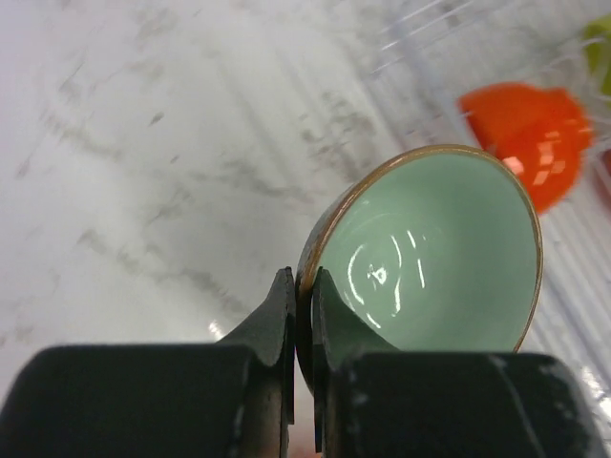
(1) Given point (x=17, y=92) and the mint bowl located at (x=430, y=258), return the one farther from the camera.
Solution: point (x=17, y=92)
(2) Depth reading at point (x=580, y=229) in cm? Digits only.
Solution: 37.8
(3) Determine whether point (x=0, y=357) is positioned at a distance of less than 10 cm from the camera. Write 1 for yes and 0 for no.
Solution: 0
